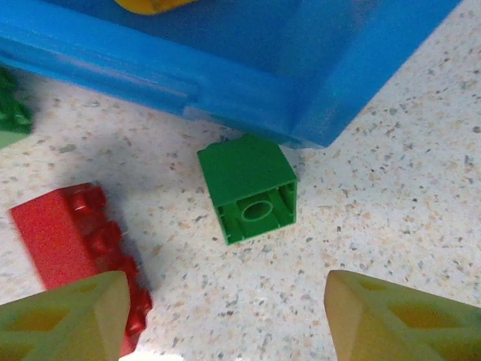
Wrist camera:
Query: If you walked around to the far side and faced the camera, would the green lego seen at 250,178 be on your left or right relative to the red lego seen at 70,238?
Result: left
Query: Nudging the red lego seen at 70,238 sideways with fingers on its left side in the camera's view: toward the gripper or away from the gripper?
Result: toward the gripper
Query: If you swept your eyes down from the top edge of the picture, which of the green lego seen at 250,178 or the red lego seen at 70,238 would you come to first?
Result: the green lego
